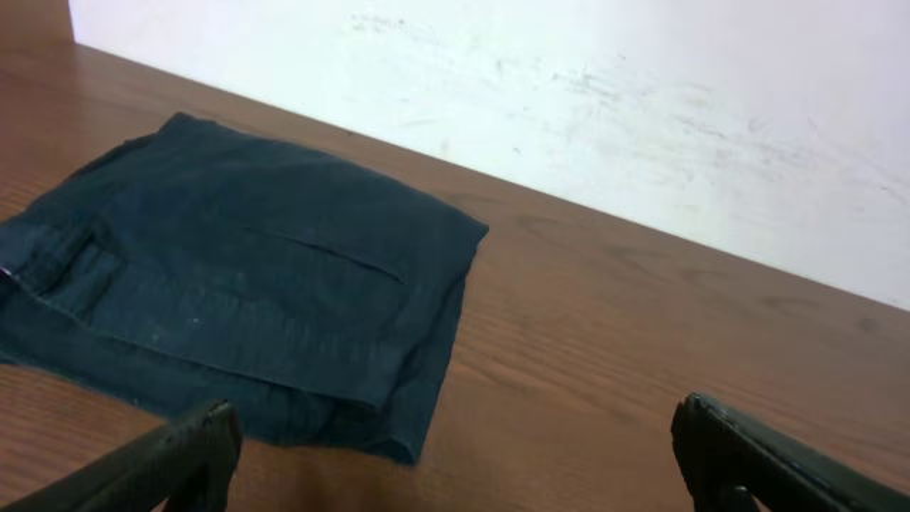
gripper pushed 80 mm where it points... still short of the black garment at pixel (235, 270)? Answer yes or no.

Yes.

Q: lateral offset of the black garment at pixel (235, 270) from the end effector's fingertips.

It's 13.1 cm left.

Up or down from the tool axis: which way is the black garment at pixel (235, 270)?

The gripper should go down.

